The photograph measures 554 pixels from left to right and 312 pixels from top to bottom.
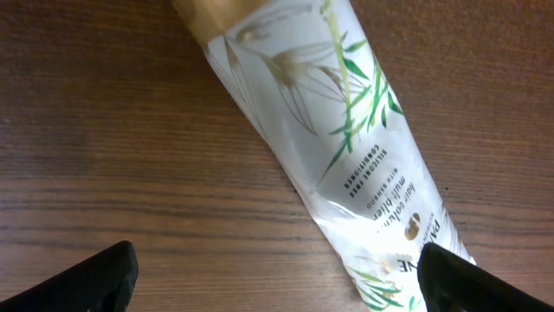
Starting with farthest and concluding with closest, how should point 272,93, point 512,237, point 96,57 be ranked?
point 512,237, point 96,57, point 272,93

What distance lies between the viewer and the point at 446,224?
14.1cm

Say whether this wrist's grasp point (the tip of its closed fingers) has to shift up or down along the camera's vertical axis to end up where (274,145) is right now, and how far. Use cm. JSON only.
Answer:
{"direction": "up", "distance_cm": 3.9}

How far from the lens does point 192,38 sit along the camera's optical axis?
117mm

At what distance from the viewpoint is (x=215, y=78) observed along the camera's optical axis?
12.2 centimetres

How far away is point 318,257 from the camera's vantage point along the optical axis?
157 millimetres

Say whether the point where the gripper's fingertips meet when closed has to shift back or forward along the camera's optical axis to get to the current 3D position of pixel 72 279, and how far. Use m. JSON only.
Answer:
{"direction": "back", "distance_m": 0.027}

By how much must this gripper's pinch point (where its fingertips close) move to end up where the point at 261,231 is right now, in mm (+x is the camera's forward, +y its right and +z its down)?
(52, -6, 5)

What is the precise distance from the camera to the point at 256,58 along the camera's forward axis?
86mm

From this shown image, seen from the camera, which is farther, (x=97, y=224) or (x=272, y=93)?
(x=97, y=224)

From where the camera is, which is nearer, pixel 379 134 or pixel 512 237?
pixel 379 134

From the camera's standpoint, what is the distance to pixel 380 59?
132mm

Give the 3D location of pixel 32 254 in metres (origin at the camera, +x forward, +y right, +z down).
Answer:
(0.130, -0.113, 0.046)

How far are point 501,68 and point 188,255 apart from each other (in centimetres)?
18.8

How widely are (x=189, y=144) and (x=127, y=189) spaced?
0.116 feet

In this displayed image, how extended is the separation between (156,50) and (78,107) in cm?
4.1

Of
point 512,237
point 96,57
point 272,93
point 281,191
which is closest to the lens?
point 272,93

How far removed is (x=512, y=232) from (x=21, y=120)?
0.269 m

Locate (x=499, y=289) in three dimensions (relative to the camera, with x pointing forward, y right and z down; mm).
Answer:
(62, 50, 30)

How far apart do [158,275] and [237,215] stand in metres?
0.051

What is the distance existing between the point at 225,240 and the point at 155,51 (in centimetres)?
9.4

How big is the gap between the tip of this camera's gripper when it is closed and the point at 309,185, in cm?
3.1

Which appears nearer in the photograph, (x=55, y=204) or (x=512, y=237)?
(x=55, y=204)

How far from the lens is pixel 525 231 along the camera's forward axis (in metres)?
0.177

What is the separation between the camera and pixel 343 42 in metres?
0.089

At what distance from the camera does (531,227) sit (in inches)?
6.96

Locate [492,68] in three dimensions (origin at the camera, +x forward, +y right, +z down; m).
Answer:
(0.143, 0.112, -0.044)
